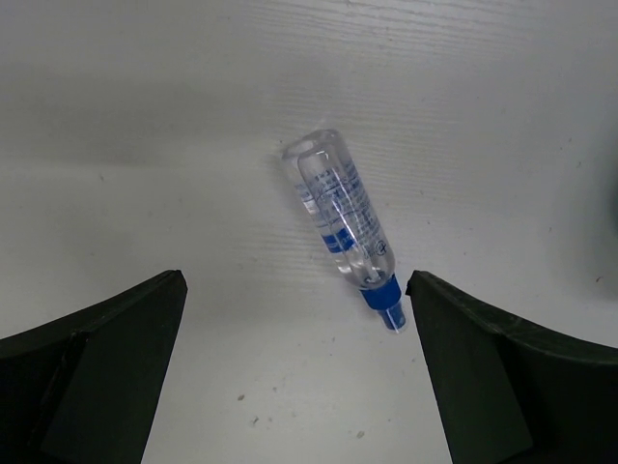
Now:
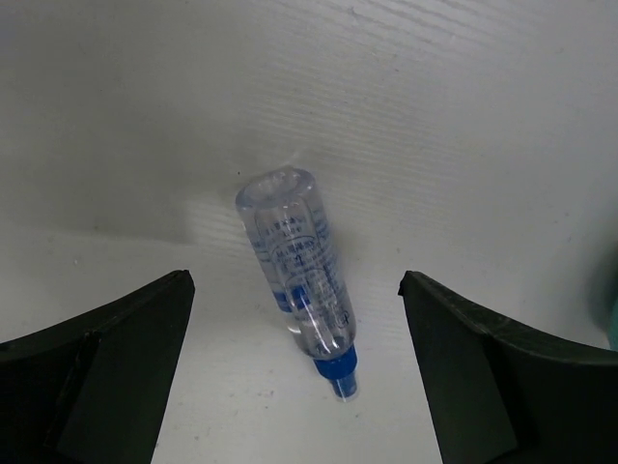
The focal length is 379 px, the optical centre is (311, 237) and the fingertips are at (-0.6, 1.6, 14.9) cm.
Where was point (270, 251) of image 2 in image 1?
[315, 199]
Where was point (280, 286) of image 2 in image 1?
[327, 229]
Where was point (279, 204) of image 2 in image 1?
[313, 152]
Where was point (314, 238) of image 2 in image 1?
[348, 185]
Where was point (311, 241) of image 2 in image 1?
[345, 188]
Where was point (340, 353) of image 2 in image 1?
[383, 282]
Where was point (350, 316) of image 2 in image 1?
[386, 245]
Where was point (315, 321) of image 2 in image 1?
[358, 255]
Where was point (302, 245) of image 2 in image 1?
[339, 193]
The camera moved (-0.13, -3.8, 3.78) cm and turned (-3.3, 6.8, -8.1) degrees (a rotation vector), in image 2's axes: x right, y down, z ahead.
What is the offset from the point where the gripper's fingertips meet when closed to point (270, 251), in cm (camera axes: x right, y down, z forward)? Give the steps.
Match in image 1: (315, 199)
Lens distortion: small
Corrected for the turn = (315, 199) rotated by (3.3, -6.8, 8.1) degrees = (277, 174)
Parallax in y = 174 − 251 = -77 px
Pixels from centre = 174 − 237 = -63 px
Depth = (focal length × move down − pixels from centre × move ahead) ÷ parallax = (379 × (-3.8) − (-63) × 3.78) ÷ (-77) = (-1440.2 − (-238.14)) ÷ (-77) = -1202.06 ÷ (-77) = 15.6 cm
Right of the camera = (x − centre x) × depth ÷ focal length = (270 − 311) × 15.6 ÷ 379 = -1.7 cm
Down from the camera = (y − centre y) × depth ÷ focal length = (251 − 237) × 15.6 ÷ 379 = 0.6 cm
Offset = (right, down, depth) − fingertips = (-1.7, 0.6, 15.6) − (-0.6, 1.6, 14.9) = (-1.1, -1.0, 0.7) cm
Between the fingers? maybe
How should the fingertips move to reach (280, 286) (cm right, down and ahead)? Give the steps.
Match in image 1: (327, 229)
Lens distortion: small
Corrected for the turn = (327, 229) rotated by (3.3, -6.8, 8.1) degrees = (285, 206)
Parallax in y = 206 − 286 = -80 px
Pixels from centre = 206 − 237 = -31 px
Depth = (focal length × move down − pixels from centre × move ahead) ÷ parallax = (379 × (-3.8) − (-31) × 3.78) ÷ (-80) = (-1440.2 − (-117.18)) ÷ (-80) = -1323.02 ÷ (-80) = 16.5 cm
Right of the camera = (x − centre x) × depth ÷ focal length = (280 − 311) × 16.5 ÷ 379 = -1.3 cm
Down from the camera = (y − centre y) × depth ÷ focal length = (286 − 237) × 16.5 ÷ 379 = 2.1 cm
Offset = (right, down, depth) − fingertips = (-1.3, 2.1, 16.5) − (-0.6, 1.6, 14.9) = (-0.7, 0.5, 1.6) cm
Between the fingers? maybe
